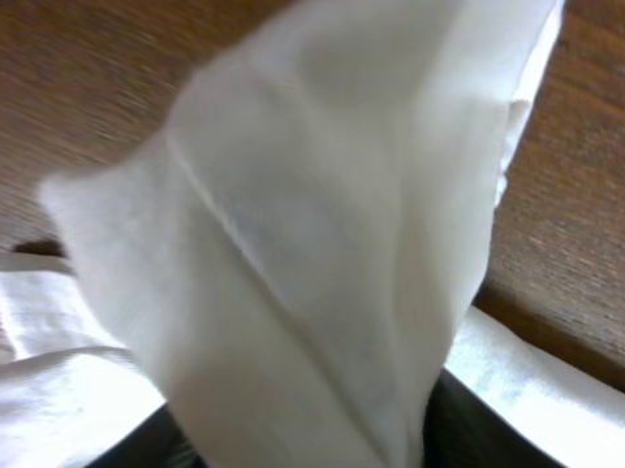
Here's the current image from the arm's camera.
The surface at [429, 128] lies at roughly 9 centimetres from the camera.
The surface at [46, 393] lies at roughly 13 centimetres from the camera.
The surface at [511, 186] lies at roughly 10 centimetres from the camera.
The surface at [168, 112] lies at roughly 10 centimetres from the camera.
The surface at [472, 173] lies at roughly 9 centimetres from the camera.
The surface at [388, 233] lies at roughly 10 centimetres from the camera.
